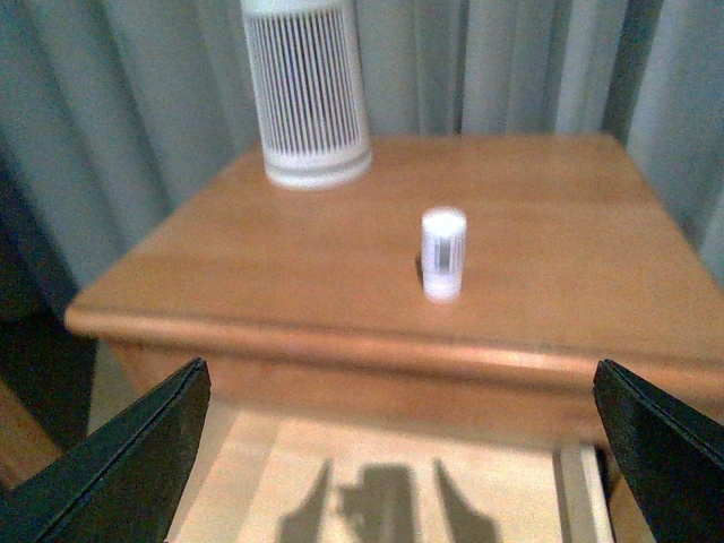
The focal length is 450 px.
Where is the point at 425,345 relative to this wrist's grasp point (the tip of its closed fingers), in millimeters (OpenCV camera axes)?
(33, 22, 189)

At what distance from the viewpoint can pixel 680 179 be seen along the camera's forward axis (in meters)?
0.613

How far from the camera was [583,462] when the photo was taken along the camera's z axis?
13.81 inches

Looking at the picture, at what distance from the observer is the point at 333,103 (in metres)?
0.458

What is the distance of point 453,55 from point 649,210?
33.5 cm

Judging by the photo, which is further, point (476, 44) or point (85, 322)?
point (476, 44)

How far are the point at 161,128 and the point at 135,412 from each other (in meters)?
0.764

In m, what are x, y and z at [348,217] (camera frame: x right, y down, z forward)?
(-0.013, -0.057, 0.438)

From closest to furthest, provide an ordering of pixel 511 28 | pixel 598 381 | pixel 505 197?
pixel 598 381 → pixel 505 197 → pixel 511 28

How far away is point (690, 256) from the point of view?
337mm

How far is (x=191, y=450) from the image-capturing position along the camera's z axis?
92 mm

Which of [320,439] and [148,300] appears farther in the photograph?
[320,439]

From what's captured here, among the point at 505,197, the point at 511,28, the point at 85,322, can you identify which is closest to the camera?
the point at 85,322

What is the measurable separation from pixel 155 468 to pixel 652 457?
9.1cm

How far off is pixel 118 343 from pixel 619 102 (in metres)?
0.625

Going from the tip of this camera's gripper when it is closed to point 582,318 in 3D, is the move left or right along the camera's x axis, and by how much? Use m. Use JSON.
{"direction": "right", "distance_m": 0.134}

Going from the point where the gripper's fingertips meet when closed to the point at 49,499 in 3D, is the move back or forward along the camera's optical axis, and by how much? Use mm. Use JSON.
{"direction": "back", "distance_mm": 39}

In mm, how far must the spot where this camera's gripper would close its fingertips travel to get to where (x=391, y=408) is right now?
272

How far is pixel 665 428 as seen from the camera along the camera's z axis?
0.260ft

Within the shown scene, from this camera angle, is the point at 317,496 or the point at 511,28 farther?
the point at 511,28

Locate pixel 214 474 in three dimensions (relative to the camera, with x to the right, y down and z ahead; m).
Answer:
(-0.148, 0.198, 0.447)

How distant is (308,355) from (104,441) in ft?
0.784

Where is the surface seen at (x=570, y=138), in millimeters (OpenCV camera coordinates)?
(261, -173, 561)

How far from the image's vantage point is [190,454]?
0.301 ft

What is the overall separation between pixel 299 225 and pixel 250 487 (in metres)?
0.258

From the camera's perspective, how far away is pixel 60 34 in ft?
2.250

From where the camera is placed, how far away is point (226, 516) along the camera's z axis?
16.36 inches
